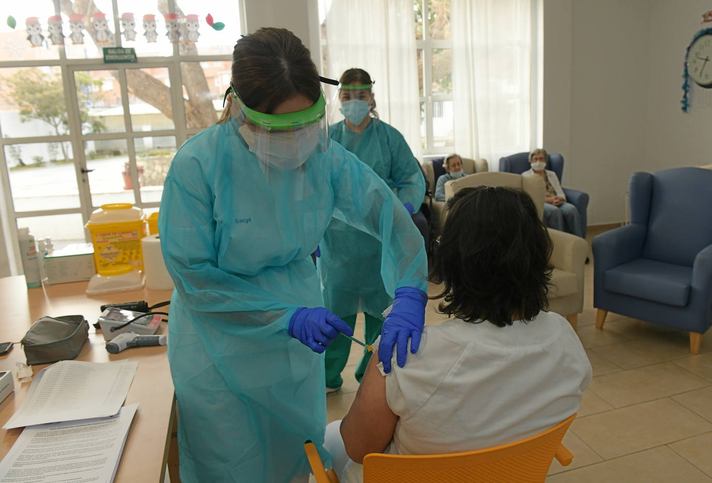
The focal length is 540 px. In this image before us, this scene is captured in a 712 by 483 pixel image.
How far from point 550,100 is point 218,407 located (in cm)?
536

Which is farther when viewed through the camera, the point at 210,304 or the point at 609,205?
the point at 609,205

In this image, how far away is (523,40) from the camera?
5.61 metres

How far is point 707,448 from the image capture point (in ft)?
6.98

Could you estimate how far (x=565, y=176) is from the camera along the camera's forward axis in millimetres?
5945

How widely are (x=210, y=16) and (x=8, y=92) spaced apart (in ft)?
5.88

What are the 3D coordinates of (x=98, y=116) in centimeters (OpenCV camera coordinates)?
(-224, -109, 471)

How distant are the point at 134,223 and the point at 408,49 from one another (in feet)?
12.9

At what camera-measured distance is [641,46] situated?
5.96m

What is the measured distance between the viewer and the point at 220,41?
4.87 meters

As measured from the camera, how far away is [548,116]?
570 cm

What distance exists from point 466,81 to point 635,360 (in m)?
3.46

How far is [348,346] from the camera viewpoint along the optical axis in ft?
8.57

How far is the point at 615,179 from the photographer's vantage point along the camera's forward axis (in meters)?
6.19

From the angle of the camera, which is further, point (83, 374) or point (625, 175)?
point (625, 175)

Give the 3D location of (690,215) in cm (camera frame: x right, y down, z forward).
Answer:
(196, -15, 317)

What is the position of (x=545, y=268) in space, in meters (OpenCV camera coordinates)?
(0.36, 0.05, 1.03)

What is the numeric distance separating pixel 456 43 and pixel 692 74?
235cm

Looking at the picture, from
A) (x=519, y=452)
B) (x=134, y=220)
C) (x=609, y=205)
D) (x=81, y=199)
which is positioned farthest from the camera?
(x=609, y=205)

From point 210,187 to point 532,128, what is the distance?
5233 mm

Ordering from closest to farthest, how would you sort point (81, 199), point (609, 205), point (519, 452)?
point (519, 452) → point (81, 199) → point (609, 205)

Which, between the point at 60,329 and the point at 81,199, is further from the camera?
the point at 81,199

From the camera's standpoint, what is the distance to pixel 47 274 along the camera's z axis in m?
2.11
